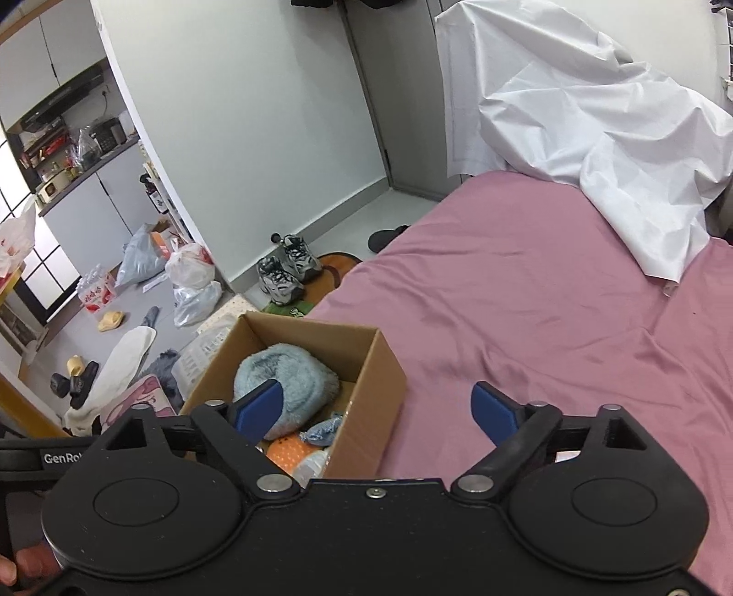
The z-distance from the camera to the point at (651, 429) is 20.8 centimeters.
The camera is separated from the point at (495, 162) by 62.8 centimeters.
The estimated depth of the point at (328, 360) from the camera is 31.7 centimeters.
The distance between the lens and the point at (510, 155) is 55.1 centimeters.
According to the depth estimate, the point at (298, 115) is 119.8 centimeters from the camera.
